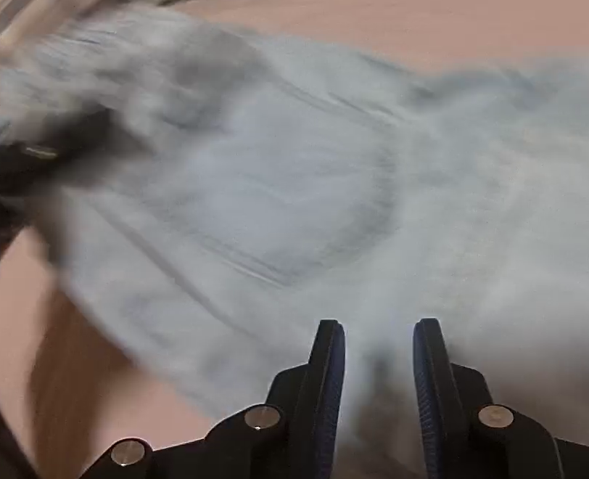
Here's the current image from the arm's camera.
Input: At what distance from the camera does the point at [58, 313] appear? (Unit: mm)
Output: 293
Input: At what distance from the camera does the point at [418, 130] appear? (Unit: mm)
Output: 195
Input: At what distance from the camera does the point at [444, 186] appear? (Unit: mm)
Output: 177
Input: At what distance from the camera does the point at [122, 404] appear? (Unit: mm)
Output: 232
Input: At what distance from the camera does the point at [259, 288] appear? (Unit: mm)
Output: 185
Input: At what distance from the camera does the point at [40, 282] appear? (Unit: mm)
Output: 321
